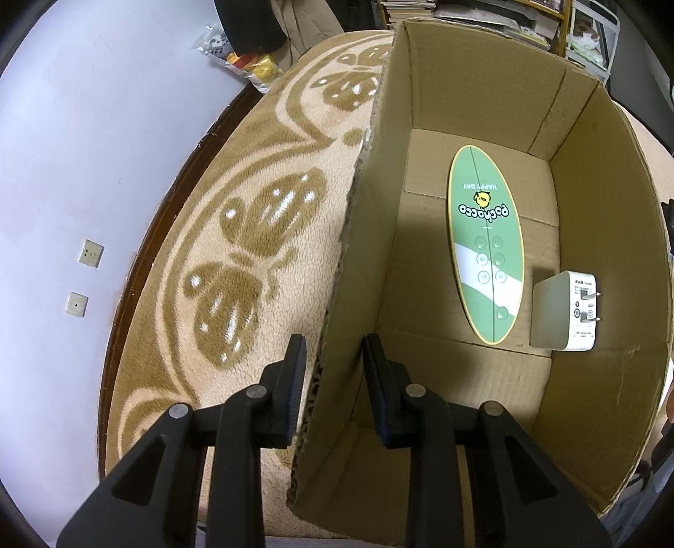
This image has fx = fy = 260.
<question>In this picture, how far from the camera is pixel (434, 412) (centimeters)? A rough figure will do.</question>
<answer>7 cm</answer>
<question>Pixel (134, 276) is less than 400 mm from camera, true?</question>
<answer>no</answer>
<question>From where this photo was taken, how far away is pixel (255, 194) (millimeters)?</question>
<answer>246 mm</answer>
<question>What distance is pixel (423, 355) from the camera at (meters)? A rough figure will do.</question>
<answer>0.16 m</answer>
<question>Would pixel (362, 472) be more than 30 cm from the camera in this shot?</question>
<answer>no</answer>
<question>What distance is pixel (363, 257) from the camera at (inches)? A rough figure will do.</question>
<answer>4 in</answer>
